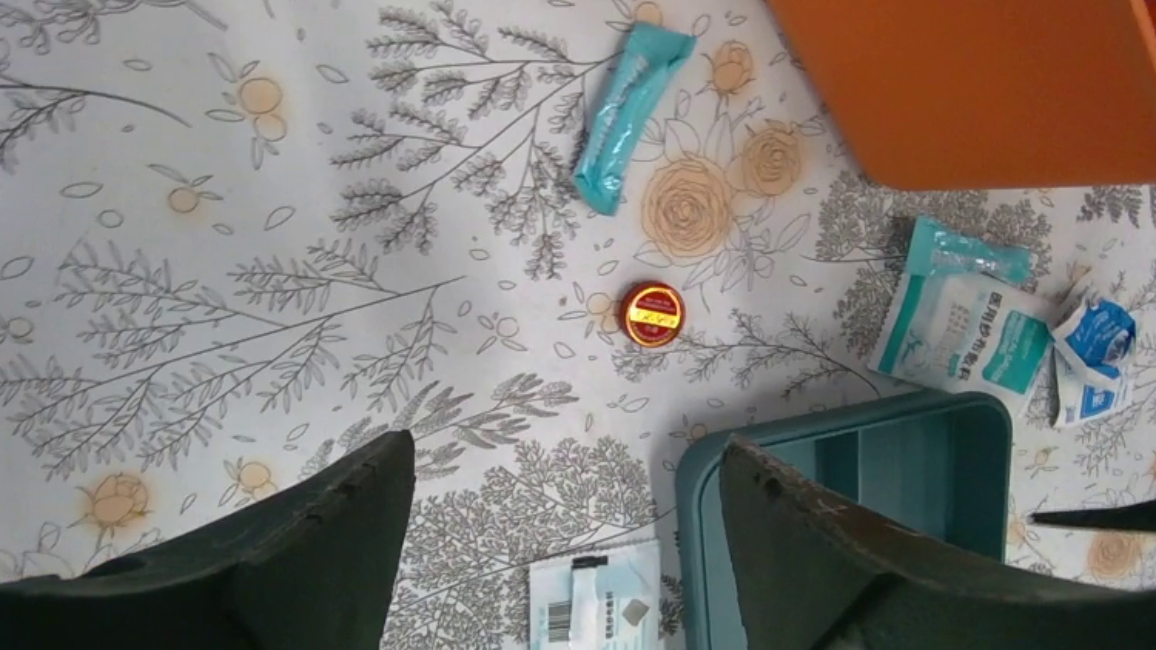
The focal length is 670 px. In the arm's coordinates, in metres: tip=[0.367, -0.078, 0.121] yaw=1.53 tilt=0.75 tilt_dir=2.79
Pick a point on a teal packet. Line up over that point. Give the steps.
Teal packet: pixel (657, 51)
Going straight down, the gripper lands at: (488, 365)
Error right in the picture ≈ 0.061 m
Error up in the picture ≈ 0.116 m
Picture right, in the arm's axes = (cos(yaw), sin(yaw)) = (cos(1.53), sin(1.53)) = (0.041, 0.999)
Picture up, in the arm's axes = (-sin(yaw), cos(yaw)) = (-0.999, 0.041)
Move = error right × picture right + error up × picture up = 0.061 × (0.041, 0.999) + 0.116 × (-0.999, 0.041) = (-0.113, 0.066) m
Goal = tip + move = (0.367, -0.078) + (-0.113, 0.066) = (0.254, -0.012) m
Distance to move = √((-0.113)² + 0.066²) = 0.131 m
Lined up already (within 0.02 m)? 0.131 ≥ 0.02, so no
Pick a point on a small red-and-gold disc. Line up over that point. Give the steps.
Small red-and-gold disc: pixel (652, 313)
Going straight down, the gripper lands at: (488, 365)
Error right in the picture ≈ 0.063 m
Error up in the picture ≈ 0.020 m
Picture right, in the arm's axes = (cos(yaw), sin(yaw)) = (cos(1.53), sin(1.53)) = (0.041, 0.999)
Picture up, in the arm's axes = (-sin(yaw), cos(yaw)) = (-0.999, 0.041)
Move = error right × picture right + error up × picture up = 0.063 × (0.041, 0.999) + 0.020 × (-0.999, 0.041) = (-0.017, 0.064) m
Goal = tip + move = (0.367, -0.078) + (-0.017, 0.064) = (0.350, -0.014) m
Distance to move = √((-0.017)² + 0.064²) = 0.066 m
Lined up already (within 0.02 m)? 0.066 ≥ 0.02, so no
